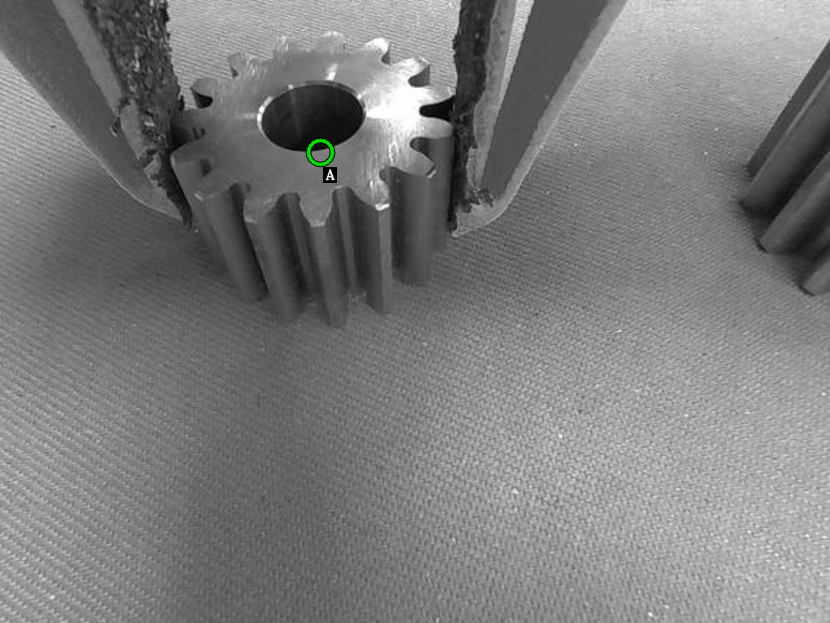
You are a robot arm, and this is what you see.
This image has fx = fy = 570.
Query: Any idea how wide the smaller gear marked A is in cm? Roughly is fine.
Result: 4 cm
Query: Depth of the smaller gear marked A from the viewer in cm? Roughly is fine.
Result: 8 cm
